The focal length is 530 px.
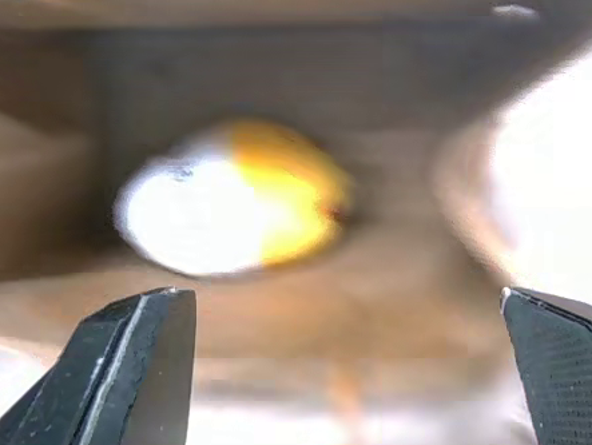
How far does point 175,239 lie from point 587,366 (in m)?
0.159

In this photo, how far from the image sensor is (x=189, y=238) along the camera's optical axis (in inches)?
8.06

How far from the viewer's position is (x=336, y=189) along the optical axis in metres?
0.220

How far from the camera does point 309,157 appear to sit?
0.216 metres

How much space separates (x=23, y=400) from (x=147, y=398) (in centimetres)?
1.5

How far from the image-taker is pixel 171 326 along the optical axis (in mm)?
80

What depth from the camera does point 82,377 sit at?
0.063 meters

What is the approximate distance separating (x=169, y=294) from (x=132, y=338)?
0.013 meters

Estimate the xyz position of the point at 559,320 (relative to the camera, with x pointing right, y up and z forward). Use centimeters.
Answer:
(4.2, -1.5, 8.3)

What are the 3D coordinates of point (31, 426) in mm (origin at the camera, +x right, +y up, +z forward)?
(-30, -23, 58)

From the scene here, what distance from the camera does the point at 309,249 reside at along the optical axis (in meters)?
0.214

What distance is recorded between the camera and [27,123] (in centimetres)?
19.7

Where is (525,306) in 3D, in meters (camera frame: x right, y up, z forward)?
(0.042, -0.015, 0.096)

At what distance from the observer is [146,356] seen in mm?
68

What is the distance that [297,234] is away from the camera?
208mm

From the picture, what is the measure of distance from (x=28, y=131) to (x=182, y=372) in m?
0.151
